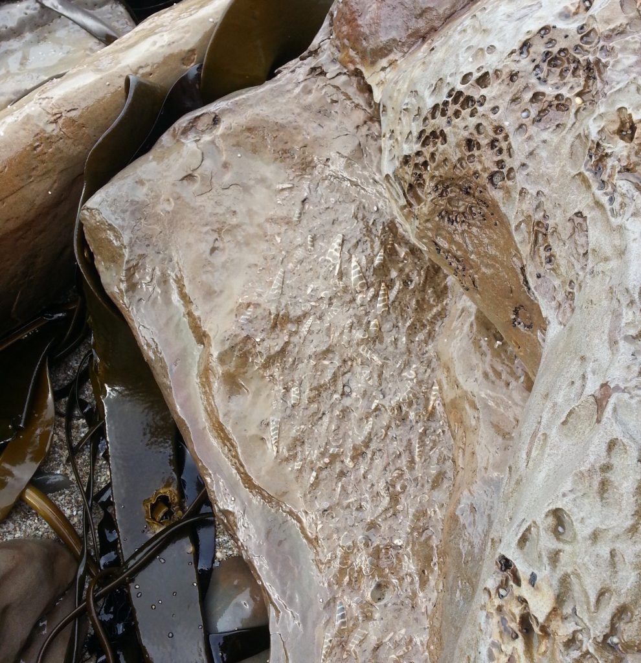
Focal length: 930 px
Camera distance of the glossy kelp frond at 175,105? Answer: 45.1 inches
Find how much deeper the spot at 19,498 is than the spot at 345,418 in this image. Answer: 8.6 inches
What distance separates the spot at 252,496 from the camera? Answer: 37.8 inches
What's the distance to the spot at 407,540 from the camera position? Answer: 35.8 inches
